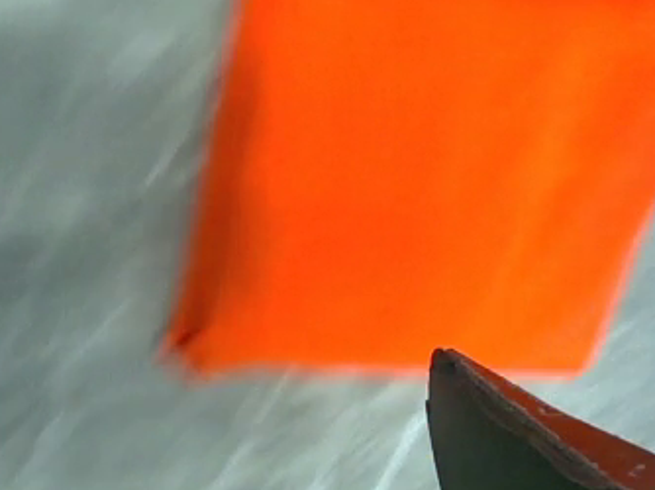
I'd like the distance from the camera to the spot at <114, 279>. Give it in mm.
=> 220mm
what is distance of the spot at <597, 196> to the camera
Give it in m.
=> 0.313m
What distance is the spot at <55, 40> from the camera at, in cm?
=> 19.2cm
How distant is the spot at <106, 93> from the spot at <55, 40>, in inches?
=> 0.8in
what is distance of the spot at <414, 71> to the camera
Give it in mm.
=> 251mm
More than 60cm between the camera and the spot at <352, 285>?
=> No
